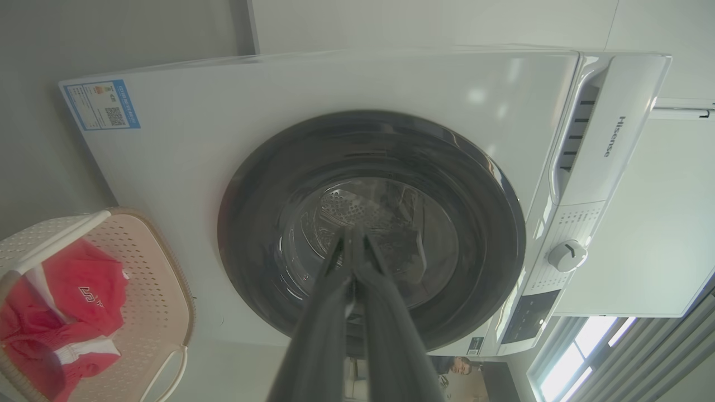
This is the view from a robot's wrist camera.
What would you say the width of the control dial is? 0.055 m.
